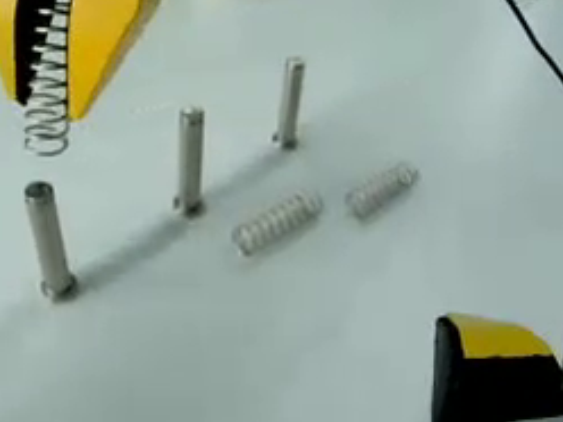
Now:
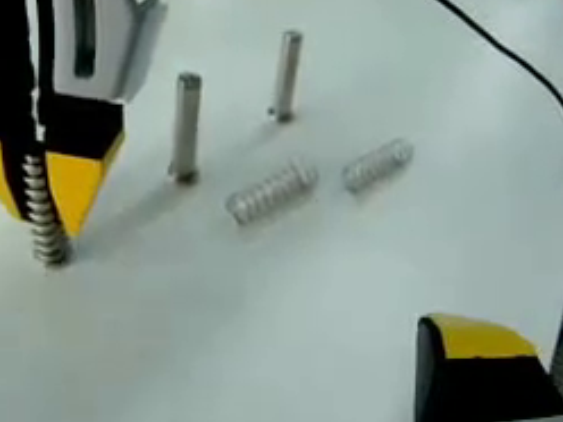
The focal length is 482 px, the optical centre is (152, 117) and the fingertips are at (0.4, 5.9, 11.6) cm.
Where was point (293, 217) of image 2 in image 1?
[299, 245]
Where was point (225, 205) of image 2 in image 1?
[231, 235]
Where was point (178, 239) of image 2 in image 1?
[184, 271]
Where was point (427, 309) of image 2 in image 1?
[445, 311]
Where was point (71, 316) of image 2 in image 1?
[78, 347]
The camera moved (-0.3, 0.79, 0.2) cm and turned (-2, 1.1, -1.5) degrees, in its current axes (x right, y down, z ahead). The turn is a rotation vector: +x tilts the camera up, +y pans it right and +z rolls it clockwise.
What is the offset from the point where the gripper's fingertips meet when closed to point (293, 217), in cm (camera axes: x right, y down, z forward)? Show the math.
Match in image 1: (299, 245)
Lens distortion: too large to triangulate
Depth ≈ 22.5 cm
Right of the camera ≈ 6.9 cm
Down from the camera ≈ 4.9 cm
Offset = (right, down, depth) - fingertips = (6.9, 4.9, 22.5) - (0.4, 5.9, 11.6) = (6.5, -1.0, 10.9) cm
Between the fingers? no
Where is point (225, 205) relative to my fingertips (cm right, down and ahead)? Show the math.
Match in image 1: (231, 235)
Lens distortion: too large to triangulate
Depth ≈ 22.1 cm
Right of the camera = (x - centre x) * depth / focal length = (225 - 152) * 22.1 / 482 = 3.3 cm
Down from the camera = (y - centre y) * depth / focal length = (205 - 117) * 22.1 / 482 = 4.0 cm
Offset = (right, down, depth) - fingertips = (3.3, 4.0, 22.1) - (0.4, 5.9, 11.6) = (2.9, -1.9, 10.5) cm
Between the fingers? no
